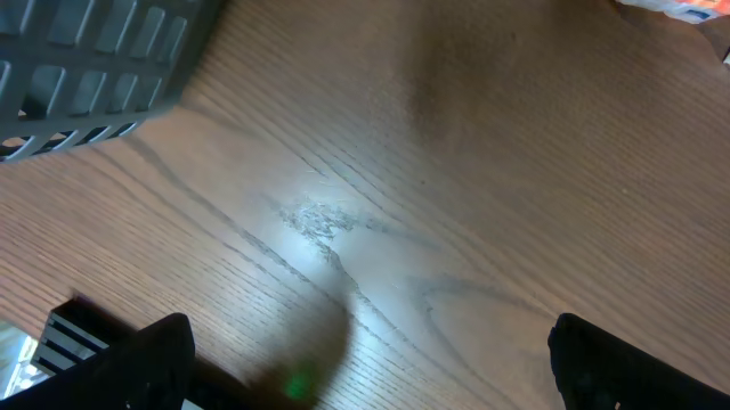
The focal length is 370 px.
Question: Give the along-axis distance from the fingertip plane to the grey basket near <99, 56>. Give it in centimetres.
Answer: The along-axis distance from the fingertips to the grey basket near <99, 56> works out to 9.9 centimetres.

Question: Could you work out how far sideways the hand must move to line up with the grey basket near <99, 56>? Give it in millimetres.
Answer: I need to move sideways to line up with the grey basket near <99, 56>, and the move is 115 millimetres to the left.

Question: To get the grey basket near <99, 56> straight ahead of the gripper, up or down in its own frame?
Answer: In the tool frame, pointing straight at the grey basket near <99, 56> requires the gripper to move up.

